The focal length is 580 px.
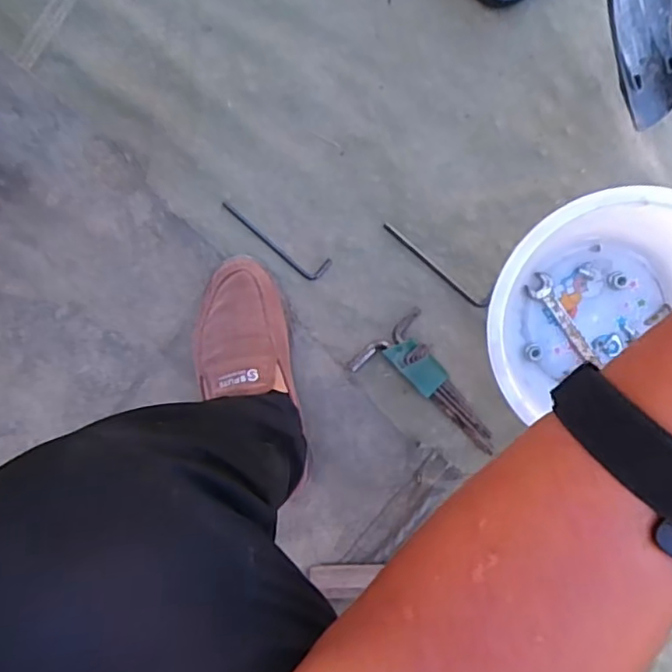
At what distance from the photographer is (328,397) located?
63.0cm

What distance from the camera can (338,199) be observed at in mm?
599

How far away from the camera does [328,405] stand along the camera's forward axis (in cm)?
63.1

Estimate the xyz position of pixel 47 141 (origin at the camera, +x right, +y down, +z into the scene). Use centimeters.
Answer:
(-28.5, -19.2, 57.4)

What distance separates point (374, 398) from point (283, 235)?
200mm

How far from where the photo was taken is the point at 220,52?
1.868 ft

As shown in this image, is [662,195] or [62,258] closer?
[662,195]

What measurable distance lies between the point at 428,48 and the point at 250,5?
17.9cm

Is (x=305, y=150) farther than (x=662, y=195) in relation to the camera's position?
Yes

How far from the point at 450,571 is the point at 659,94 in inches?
20.12

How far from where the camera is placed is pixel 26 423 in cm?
62.6

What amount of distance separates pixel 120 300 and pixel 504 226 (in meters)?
0.407

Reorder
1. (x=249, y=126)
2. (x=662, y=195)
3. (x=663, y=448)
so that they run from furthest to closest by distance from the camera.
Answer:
(x=249, y=126) → (x=662, y=195) → (x=663, y=448)

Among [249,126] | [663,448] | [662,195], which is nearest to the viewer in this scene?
[663,448]

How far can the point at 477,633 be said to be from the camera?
0.185 meters

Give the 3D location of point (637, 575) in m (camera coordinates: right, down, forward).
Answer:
(0.094, 0.075, 0.182)

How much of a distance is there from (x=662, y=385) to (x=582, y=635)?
0.268 feet

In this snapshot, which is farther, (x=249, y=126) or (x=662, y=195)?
(x=249, y=126)

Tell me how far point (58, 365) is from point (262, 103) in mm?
346

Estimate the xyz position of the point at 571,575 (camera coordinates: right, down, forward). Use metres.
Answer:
(0.074, 0.075, 0.183)

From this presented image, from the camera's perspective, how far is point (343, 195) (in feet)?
1.962

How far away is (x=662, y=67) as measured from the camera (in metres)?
0.514

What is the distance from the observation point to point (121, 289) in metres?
0.606
